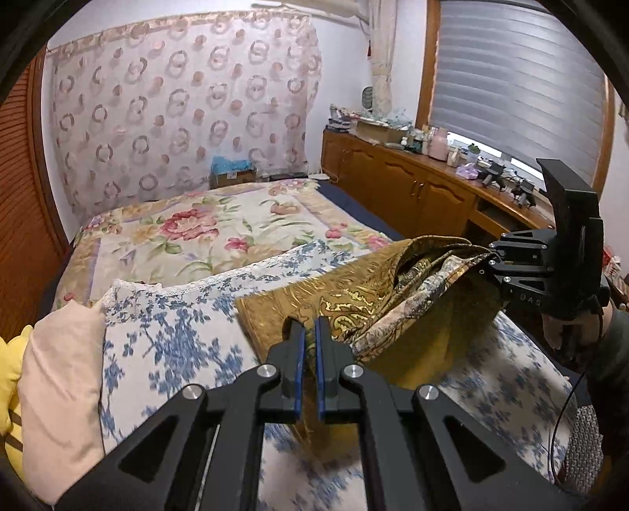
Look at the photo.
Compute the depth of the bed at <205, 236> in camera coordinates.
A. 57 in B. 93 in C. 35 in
C
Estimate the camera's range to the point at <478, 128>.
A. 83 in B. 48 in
B
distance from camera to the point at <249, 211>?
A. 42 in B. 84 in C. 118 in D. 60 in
A
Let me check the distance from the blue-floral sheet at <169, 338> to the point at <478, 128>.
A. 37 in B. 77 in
B
